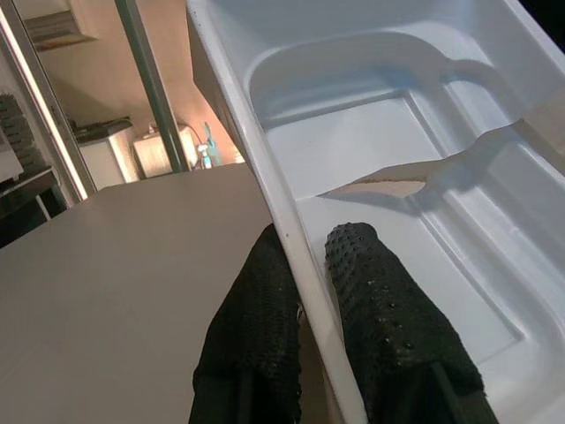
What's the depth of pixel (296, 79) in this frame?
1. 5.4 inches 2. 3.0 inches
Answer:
1
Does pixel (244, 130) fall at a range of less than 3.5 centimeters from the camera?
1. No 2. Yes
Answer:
1
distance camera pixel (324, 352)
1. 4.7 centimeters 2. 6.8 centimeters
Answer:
2
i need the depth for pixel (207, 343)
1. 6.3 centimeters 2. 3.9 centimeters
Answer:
1
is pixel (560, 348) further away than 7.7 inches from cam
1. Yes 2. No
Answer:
2
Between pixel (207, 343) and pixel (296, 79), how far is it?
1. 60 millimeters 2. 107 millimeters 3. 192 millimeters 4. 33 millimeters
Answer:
2
